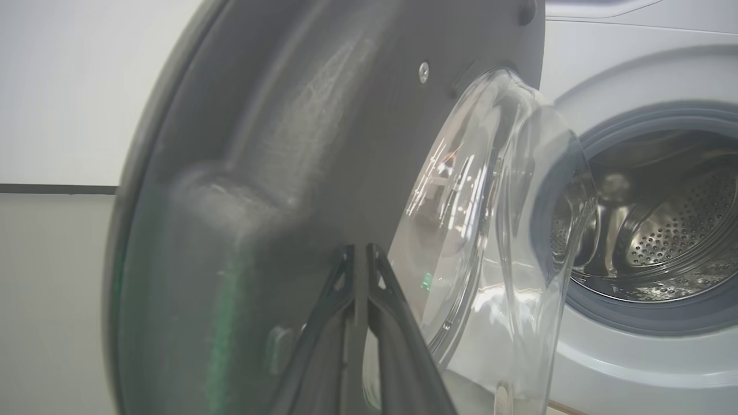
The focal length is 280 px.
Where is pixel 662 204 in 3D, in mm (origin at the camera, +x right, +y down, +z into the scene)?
(674, -45, 624)

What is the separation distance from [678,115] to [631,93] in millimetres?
62

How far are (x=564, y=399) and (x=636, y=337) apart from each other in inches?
6.78

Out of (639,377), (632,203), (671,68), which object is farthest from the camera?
(632,203)

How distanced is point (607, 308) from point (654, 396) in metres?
0.155

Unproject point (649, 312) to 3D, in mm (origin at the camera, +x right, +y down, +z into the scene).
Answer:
(430, 137, 417)

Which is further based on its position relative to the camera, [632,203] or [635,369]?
[632,203]

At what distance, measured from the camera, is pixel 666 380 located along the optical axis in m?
0.412

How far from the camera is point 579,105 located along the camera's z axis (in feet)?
1.270

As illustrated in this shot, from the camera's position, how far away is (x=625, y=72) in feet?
1.152

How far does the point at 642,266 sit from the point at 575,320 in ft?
1.257

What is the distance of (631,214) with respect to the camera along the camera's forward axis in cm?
65.6

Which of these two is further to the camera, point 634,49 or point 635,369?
point 635,369

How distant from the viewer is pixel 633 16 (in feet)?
1.060

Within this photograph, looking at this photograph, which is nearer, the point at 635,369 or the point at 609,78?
the point at 609,78

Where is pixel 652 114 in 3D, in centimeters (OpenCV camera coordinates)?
(36.8, -14.2, 35.0)

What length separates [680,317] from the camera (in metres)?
0.395

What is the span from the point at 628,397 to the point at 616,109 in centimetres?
45.5

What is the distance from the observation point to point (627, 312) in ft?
1.409

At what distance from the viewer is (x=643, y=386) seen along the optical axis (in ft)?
1.398

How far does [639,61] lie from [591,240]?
1.598 feet

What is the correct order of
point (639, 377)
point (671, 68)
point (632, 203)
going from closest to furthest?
1. point (671, 68)
2. point (639, 377)
3. point (632, 203)

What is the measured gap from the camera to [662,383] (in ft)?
1.351
